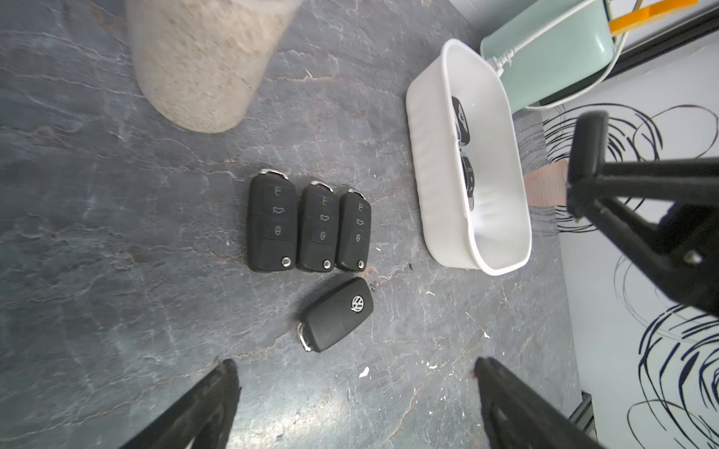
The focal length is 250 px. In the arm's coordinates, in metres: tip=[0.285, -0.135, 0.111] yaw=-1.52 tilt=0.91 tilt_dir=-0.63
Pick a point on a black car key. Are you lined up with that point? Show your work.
Black car key: at (273, 194)
Going straight down, the gripper lands at: (262, 329)
Error right in the picture ≈ -0.005 m, ignoring height (the point only appears right of the landing spot because of the viewpoint)
Error up in the picture ≈ 0.086 m
Picture right, in the arm's axes = (cos(yaw), sin(yaw)) = (cos(-1.52), sin(-1.52)) = (0.051, -0.999)
Picture up, in the arm's axes = (-sin(yaw), cos(yaw)) = (0.999, 0.051)
Move = error right × picture right + error up × picture up = -0.005 × (0.051, -0.999) + 0.086 × (0.999, 0.051) = (0.086, 0.009) m
Goal = tip + move = (0.285, -0.135) + (0.086, 0.009) = (0.371, -0.126) m
Length of the move = √(0.086² + 0.009²) = 0.086 m
Lined up (within 0.02 m)? 0.086 ≥ 0.02, so no
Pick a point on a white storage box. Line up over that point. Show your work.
White storage box: at (483, 239)
Going straight down, the gripper lands at: (262, 329)
Error right in the picture ≈ 0.308 m
Error up in the picture ≈ 0.083 m
Picture right, in the arm's axes = (cos(yaw), sin(yaw)) = (cos(-1.52), sin(-1.52)) = (0.051, -0.999)
Picture up, in the arm's axes = (-sin(yaw), cos(yaw)) = (0.999, 0.051)
Move = error right × picture right + error up × picture up = 0.308 × (0.051, -0.999) + 0.083 × (0.999, 0.051) = (0.099, -0.303) m
Goal = tip + move = (0.285, -0.135) + (0.099, -0.303) = (0.384, -0.438) m
Length of the move = √(0.099² + (-0.303)²) = 0.319 m
Lined up before moving (within 0.02 m)? 0.319 ≥ 0.02, so no
